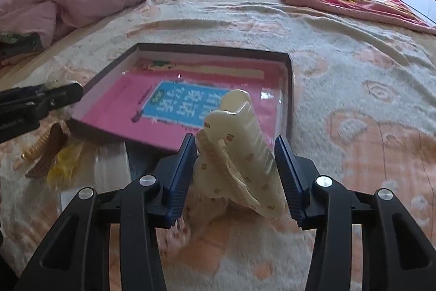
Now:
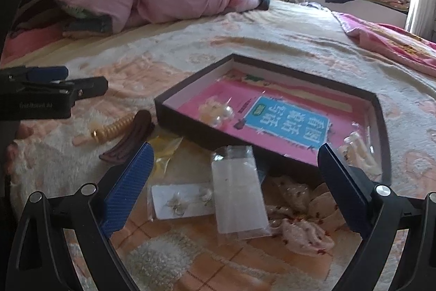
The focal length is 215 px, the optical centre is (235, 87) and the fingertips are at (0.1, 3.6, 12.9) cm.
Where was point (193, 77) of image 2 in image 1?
[96, 78]
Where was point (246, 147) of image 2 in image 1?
[120, 144]
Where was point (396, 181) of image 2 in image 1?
[314, 152]
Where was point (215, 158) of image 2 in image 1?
[96, 159]
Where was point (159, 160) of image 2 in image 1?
[66, 168]
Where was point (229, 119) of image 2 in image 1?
[127, 114]
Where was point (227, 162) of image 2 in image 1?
[103, 163]
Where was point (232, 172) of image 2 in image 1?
[107, 171]
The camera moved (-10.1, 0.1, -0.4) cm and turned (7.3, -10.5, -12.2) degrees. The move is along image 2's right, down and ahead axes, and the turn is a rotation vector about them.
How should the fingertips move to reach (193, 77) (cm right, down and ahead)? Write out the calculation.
Match in image 1: (96, 78)
Lens distortion: too large to triangulate
Depth by eye ≈ 34.0 cm
Right of the camera = (x − centre x) × depth / focal length = (193 − 235) × 34.0 / 215 = -6.6 cm
Down from the camera = (y − centre y) × depth / focal length = (77 − 87) × 34.0 / 215 = -1.6 cm
From the fingertips = (right, down, depth) − fingertips = (-6.6, -1.6, 34.0) − (0.1, 3.6, 12.9) = (-6.7, -5.2, 21.1) cm
Would closing now pinch that exact spot? no
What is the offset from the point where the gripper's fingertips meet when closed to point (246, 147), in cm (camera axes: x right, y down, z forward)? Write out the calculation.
Match in image 1: (120, 144)
Lens distortion: too large to triangulate
Depth by eye ≈ 20.0 cm
Right of the camera ≈ 1.1 cm
Down from the camera ≈ 5.8 cm
From the fingertips = (right, down, depth) − fingertips = (1.1, 5.8, 20.0) − (0.1, 3.6, 12.9) = (1.0, 2.2, 7.1) cm
Would closing now pinch that exact spot? no
